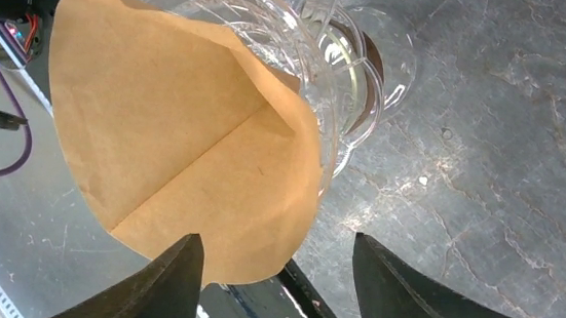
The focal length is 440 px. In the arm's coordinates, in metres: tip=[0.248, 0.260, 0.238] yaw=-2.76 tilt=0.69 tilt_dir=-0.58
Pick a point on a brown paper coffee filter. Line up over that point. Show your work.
Brown paper coffee filter: at (186, 122)
Going straight down, the gripper lands at: (281, 240)
Gap right in the picture ≈ -0.054 m
Gap up in the picture ≈ 0.034 m
Picture right, in the arm's axes = (cos(yaw), sin(yaw)) = (cos(-2.76), sin(-2.76)) = (-0.928, -0.372)
Picture up, in the arm's axes = (-sin(yaw), cos(yaw)) = (0.372, -0.928)
Move = gap right × picture right + gap up × picture up = -0.054 × (-0.928, -0.372) + 0.034 × (0.372, -0.928) = (0.063, -0.011) m
New position = tip + move = (0.248, 0.260) + (0.063, -0.011) = (0.311, 0.249) m
Length of the move = √(0.063² + (-0.011)²) = 0.064 m
Already lined up (within 0.02 m)? 0.064 ≥ 0.02, so no
